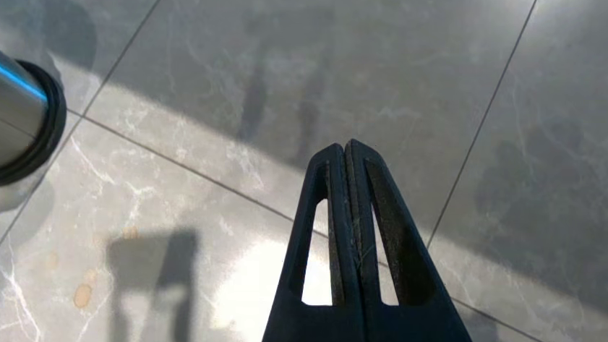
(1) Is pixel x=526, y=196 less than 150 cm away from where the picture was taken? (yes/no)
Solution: yes
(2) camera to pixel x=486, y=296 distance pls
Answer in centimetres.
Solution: around 63.2 cm
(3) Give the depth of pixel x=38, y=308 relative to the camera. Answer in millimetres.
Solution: around 686 mm
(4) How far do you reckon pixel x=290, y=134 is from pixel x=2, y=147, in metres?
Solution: around 0.433 m
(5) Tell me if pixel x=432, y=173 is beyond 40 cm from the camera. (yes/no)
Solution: yes
